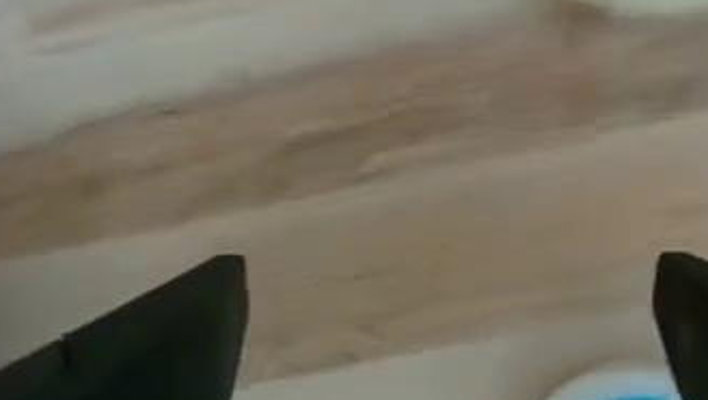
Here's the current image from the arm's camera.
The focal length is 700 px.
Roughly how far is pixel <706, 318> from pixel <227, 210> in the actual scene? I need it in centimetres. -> Around 11.0 cm
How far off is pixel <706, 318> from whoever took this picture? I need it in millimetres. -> Around 89 mm
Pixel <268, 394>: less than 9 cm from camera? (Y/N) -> N
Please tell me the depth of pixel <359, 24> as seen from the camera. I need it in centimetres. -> Around 15.6 cm
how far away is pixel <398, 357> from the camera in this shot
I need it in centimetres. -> Around 17.7 cm
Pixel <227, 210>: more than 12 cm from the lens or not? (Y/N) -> Y
